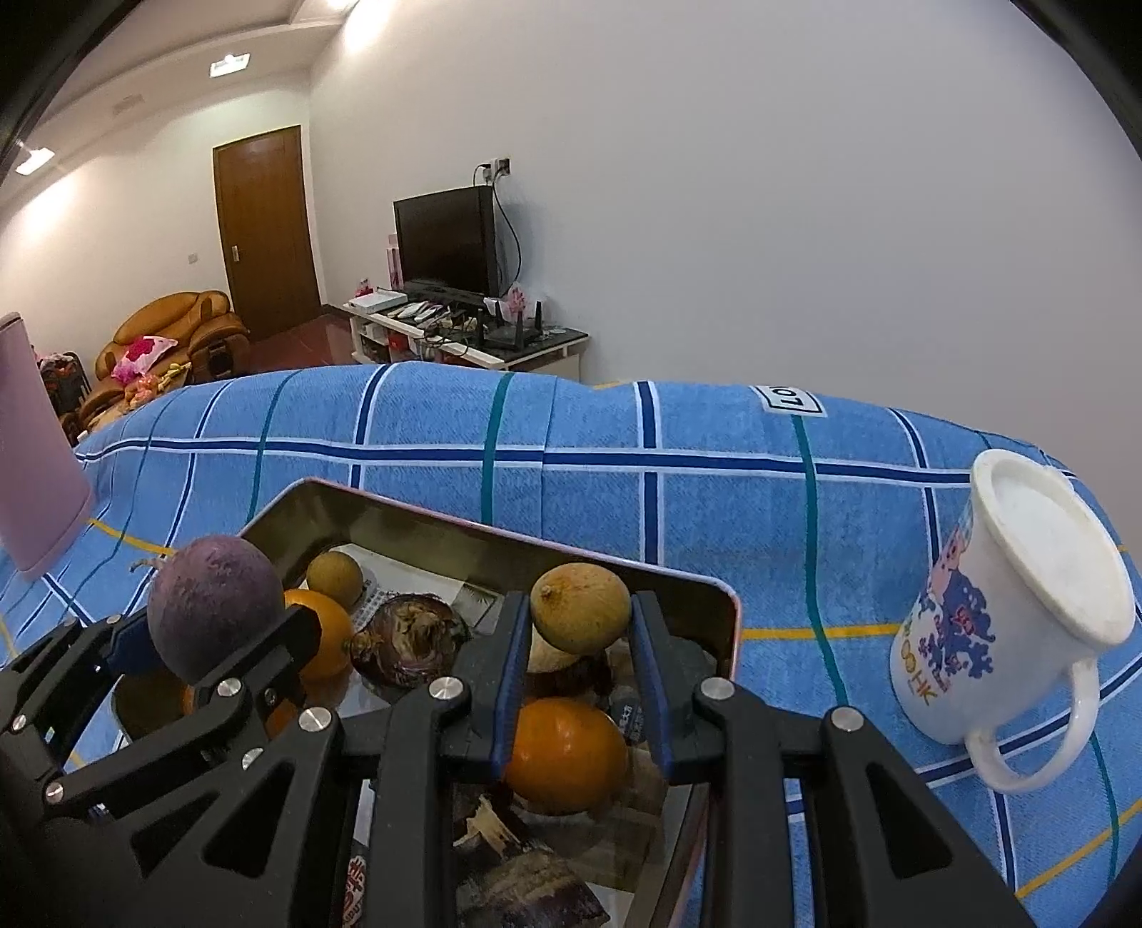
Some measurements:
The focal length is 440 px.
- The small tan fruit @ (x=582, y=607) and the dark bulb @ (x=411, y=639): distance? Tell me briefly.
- distance from the small tan fruit @ (x=582, y=607) to the dark bulb @ (x=411, y=639) is roughly 7.0 cm
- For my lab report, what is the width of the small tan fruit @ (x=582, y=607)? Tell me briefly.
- Edge to edge, the small tan fruit @ (x=582, y=607) spans 2.6 cm.
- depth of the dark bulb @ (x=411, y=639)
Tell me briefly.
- Relative to the camera, the dark bulb @ (x=411, y=639) sits at a depth of 13.9 cm.
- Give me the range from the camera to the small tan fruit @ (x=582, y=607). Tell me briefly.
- The range from the camera to the small tan fruit @ (x=582, y=607) is 10.8 cm.
